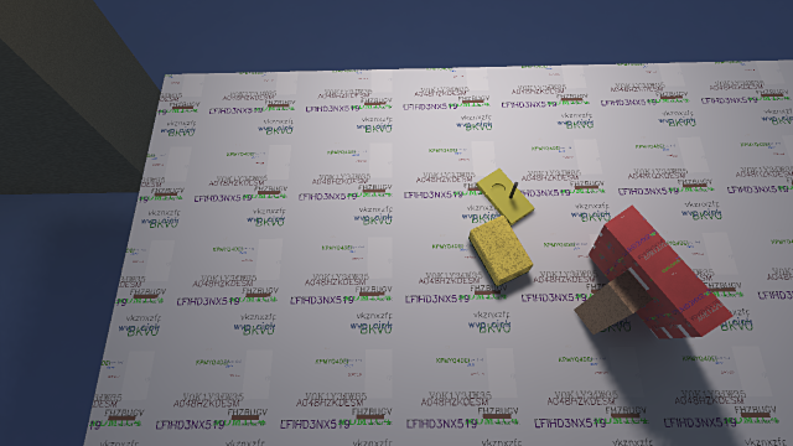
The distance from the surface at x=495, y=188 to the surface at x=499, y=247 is 12 centimeters.
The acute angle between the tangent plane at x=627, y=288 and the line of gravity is 90 degrees.
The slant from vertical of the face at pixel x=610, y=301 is 0 degrees.
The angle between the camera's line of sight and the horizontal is 67 degrees.
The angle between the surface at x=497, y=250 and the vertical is 90 degrees.
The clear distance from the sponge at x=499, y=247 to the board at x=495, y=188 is 1 centimeter.
